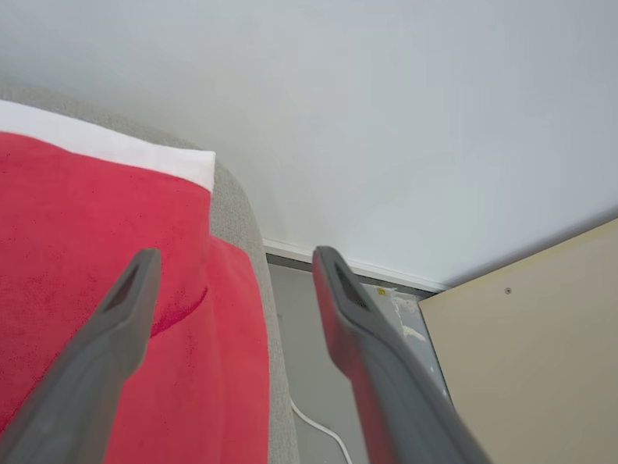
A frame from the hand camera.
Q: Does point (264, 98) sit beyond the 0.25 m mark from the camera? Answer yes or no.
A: yes
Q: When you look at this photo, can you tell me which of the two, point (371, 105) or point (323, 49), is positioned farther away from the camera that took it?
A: point (371, 105)
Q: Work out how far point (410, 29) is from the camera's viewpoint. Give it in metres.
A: 0.375
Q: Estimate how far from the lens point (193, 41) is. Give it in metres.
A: 0.334
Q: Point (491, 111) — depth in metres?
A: 0.479
